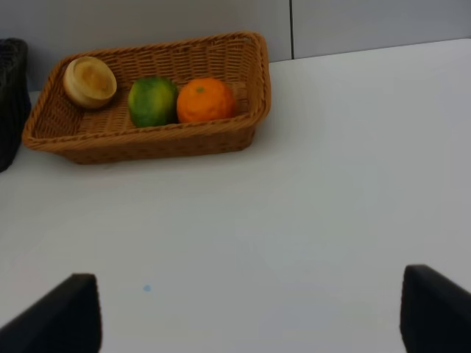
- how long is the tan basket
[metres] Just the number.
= 0.302
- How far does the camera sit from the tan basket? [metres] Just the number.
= 0.527
